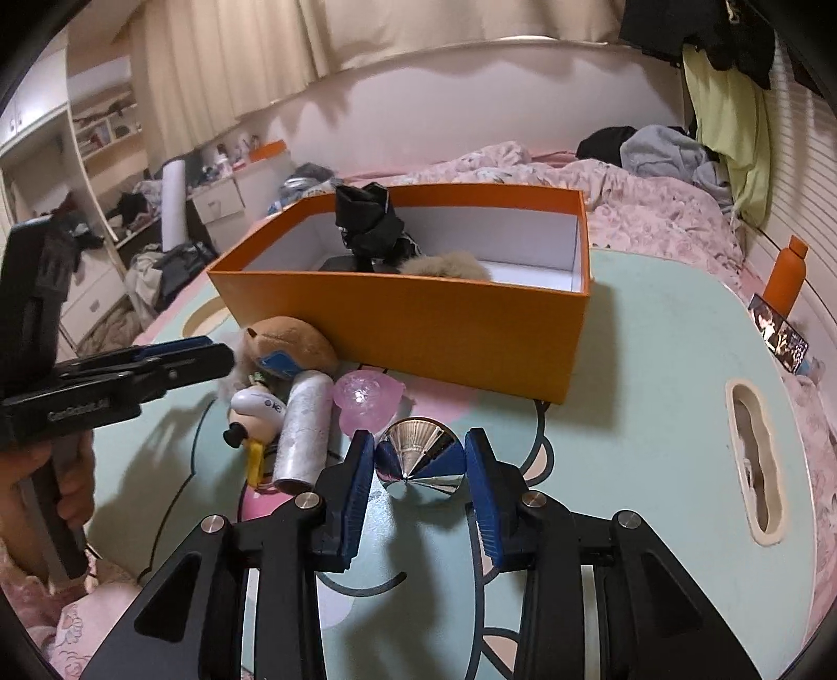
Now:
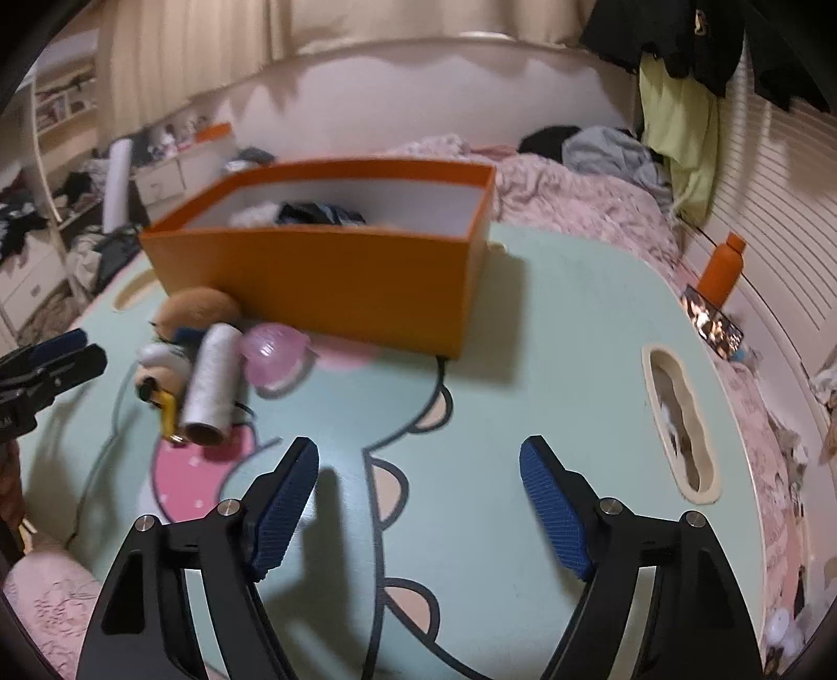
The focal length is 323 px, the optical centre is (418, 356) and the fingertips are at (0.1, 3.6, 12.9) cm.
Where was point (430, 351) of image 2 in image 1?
[531, 396]
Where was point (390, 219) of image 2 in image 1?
[477, 249]
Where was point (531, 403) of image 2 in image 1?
[636, 453]
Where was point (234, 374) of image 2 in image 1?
[326, 424]
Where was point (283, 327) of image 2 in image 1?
[377, 374]
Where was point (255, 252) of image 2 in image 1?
[342, 294]
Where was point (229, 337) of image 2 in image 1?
[319, 385]
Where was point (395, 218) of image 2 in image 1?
[482, 248]
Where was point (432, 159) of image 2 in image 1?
[512, 181]
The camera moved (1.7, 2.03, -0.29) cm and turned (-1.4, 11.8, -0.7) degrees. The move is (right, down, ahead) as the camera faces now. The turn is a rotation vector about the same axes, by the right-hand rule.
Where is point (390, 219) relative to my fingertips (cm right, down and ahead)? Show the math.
In image 1: (477, 249)
Lens distortion: too large to triangulate
Estimated depth ~ 24.8 cm
Right of the camera ~ -2.3 cm
Down from the camera ~ -11.3 cm
From the fingertips = (right, down, depth) - fingertips = (-2.3, -11.3, 24.8) - (0.1, 3.6, 12.9) = (-2.4, -14.9, 11.9) cm
Is that point where the fingertips would close? no
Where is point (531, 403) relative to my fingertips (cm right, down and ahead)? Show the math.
In image 1: (636, 453)
Lens distortion: too large to triangulate
Estimated depth ~ 14.6 cm
Right of the camera ~ 5.4 cm
Down from the camera ~ 2.3 cm
From the fingertips = (right, down, depth) - fingertips = (5.4, 2.3, 14.6) - (0.1, 3.6, 12.9) = (5.3, -1.3, 1.7) cm
Is that point where the fingertips would close? no
